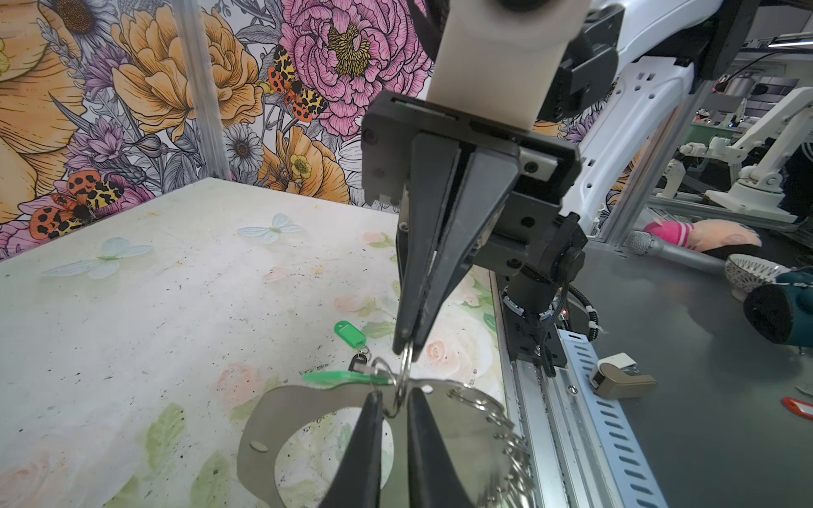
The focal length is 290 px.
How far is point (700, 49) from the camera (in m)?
0.304
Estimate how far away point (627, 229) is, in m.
0.636
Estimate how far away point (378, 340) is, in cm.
36.5
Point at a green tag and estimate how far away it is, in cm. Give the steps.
Location: (348, 332)
Edge pixels: (337, 322), (363, 346)
Size in the image = √((363 − 337)² + (346 − 322)²) = 35 px
Physical size ≈ 4.7 cm
Distance = focal length × physical size ÷ size in the image = 290 × 4.7 ÷ 35 = 38.9 cm
